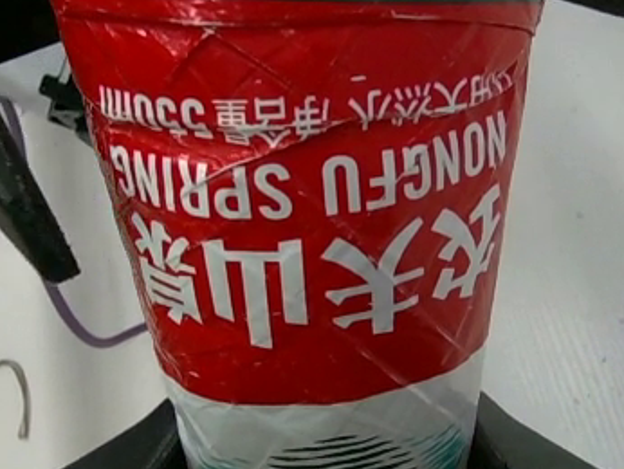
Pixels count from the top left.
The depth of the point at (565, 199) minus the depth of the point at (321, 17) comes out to 308 millimetres.
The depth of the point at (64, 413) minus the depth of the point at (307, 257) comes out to 539 millimetres.
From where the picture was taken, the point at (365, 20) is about 62 millimetres away.
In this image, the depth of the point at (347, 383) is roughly 78 millimetres.
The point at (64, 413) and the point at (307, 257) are 599 millimetres apart.
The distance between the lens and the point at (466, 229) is 77 millimetres.
